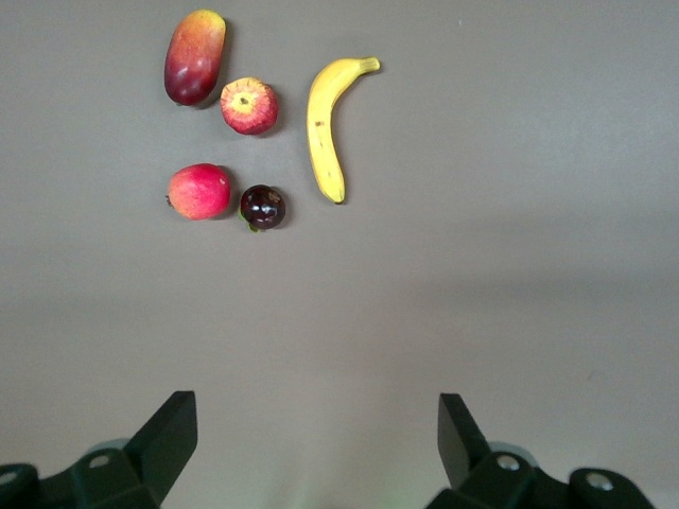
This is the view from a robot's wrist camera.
To touch the apple seen at (248, 101), the robot must shift its gripper 10.5 cm to the left, 22.5 cm up and 35.8 cm forward.
